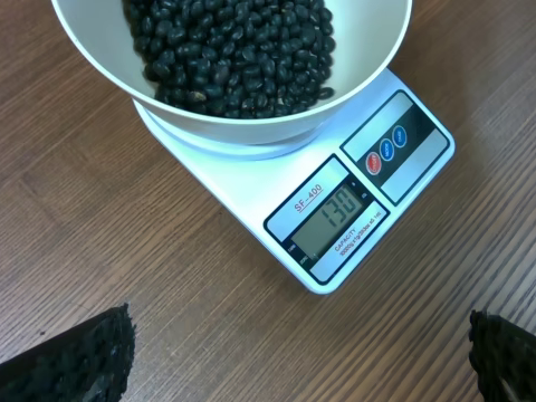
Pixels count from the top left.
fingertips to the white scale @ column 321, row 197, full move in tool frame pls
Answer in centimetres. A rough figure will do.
1 cm right, 3 cm down and 14 cm forward
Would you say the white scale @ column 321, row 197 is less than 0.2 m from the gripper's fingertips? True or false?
True
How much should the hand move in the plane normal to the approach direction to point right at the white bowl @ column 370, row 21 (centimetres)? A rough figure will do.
4 cm right and 7 cm up
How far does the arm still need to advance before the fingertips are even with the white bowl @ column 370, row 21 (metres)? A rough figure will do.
0.17 m
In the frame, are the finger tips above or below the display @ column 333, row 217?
Below
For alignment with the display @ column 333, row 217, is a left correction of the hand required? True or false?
False
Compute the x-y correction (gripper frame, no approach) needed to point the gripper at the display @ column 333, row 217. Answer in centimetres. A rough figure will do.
2 cm right and 4 cm down
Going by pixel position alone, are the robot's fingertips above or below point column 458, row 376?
Above
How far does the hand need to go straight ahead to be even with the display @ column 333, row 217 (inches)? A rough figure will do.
5 in
